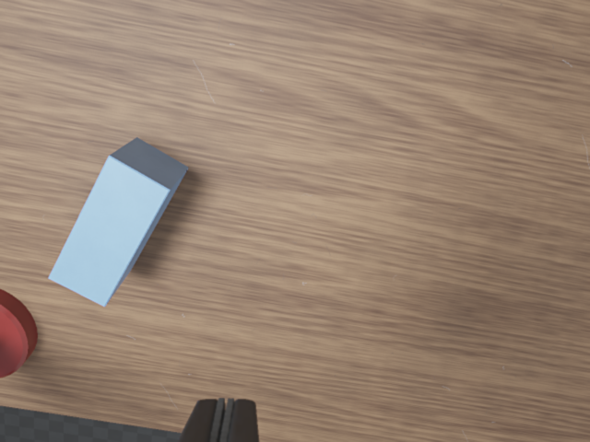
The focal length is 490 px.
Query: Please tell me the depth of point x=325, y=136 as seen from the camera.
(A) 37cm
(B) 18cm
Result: (A) 37cm
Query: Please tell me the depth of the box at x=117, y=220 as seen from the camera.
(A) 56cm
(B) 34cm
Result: (B) 34cm
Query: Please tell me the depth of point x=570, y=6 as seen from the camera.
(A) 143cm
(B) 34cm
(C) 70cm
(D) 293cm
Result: (B) 34cm
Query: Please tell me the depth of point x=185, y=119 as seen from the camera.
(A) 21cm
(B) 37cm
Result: (B) 37cm
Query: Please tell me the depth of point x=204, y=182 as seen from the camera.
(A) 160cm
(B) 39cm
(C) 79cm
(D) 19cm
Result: (B) 39cm
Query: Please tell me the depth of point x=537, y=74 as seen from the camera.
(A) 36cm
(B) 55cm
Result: (A) 36cm
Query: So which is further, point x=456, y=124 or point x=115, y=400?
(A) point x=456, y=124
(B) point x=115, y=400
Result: (B) point x=115, y=400
